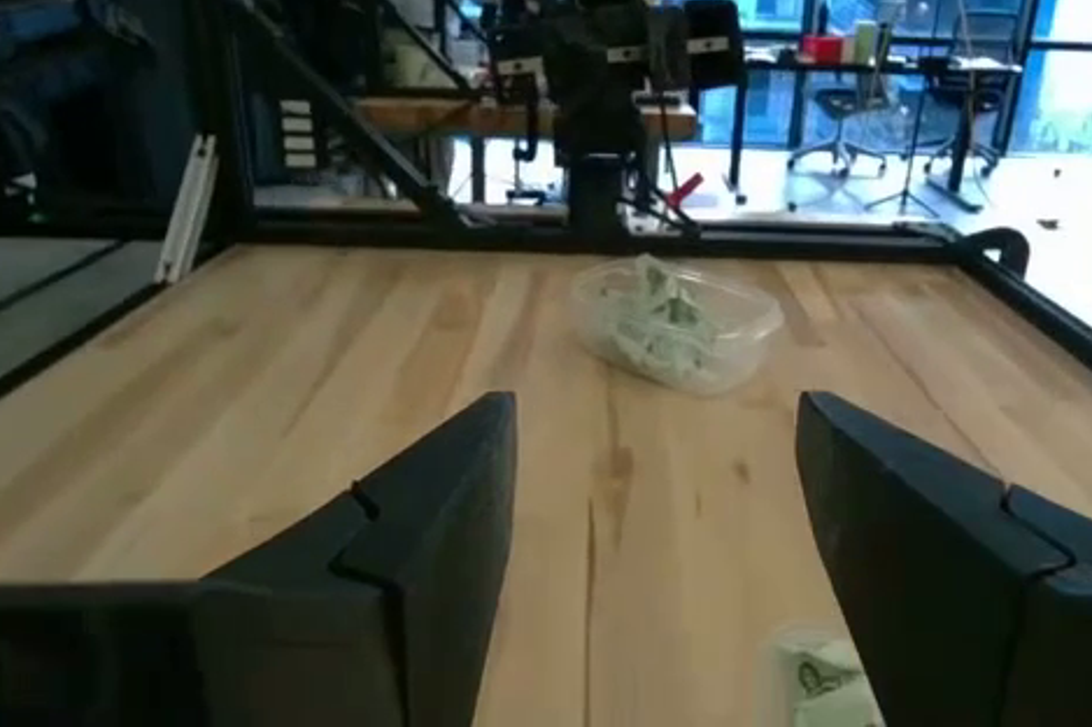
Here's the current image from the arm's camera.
> In the wrist camera's frame, what's the left/right, up/down and forward/back translation from the pale green-white scrap at (818, 669) to the larger bin at (671, 325)? In centimeters, please.
Left: 3.5 centimeters, up: 12.4 centimeters, forward: 23.1 centimeters.
> Is the larger bin at (671, 325) too wide to fit between gripper fingers opened all the way to 30 centimeters?
No.
